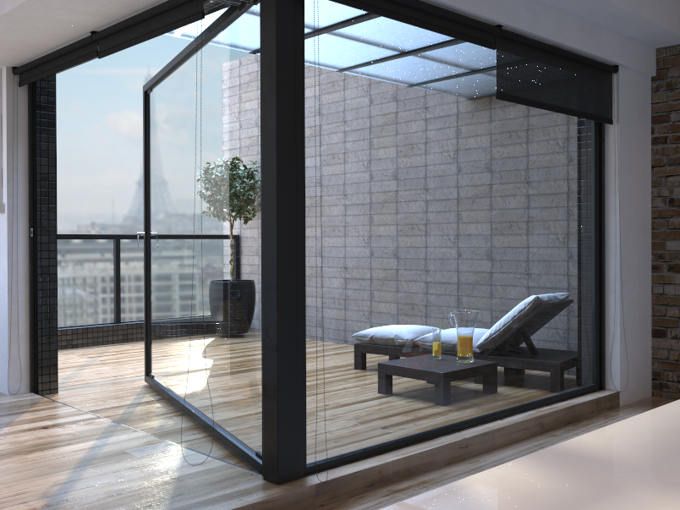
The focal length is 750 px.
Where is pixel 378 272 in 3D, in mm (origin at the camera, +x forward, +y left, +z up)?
(3380, -174, -80)

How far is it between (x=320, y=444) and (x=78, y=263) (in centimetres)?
480

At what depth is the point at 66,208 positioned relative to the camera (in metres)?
41.0

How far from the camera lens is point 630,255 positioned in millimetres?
4758

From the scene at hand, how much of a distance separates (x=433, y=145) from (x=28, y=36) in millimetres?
2249

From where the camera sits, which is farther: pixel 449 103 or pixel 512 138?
pixel 512 138

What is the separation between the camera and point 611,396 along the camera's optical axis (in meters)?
4.60

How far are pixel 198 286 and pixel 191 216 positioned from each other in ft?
1.31

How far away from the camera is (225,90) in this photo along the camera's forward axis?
11.8ft

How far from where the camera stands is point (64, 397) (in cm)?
489

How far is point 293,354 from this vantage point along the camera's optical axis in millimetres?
2997

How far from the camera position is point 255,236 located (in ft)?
10.6

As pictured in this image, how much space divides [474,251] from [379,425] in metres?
1.05

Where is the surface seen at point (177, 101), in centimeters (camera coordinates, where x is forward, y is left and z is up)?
(445, 96, 90)

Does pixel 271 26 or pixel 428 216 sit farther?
pixel 428 216

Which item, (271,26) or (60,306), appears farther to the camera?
(60,306)

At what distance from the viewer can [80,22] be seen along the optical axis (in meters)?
3.79

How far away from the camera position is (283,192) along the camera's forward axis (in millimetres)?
2959

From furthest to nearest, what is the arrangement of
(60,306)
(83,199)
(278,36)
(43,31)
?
(83,199) > (60,306) > (43,31) > (278,36)

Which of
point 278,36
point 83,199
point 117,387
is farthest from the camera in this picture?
point 83,199

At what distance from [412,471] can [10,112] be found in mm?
3342

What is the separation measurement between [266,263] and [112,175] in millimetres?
40764

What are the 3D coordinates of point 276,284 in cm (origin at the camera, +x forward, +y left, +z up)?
(294, 25, -12)
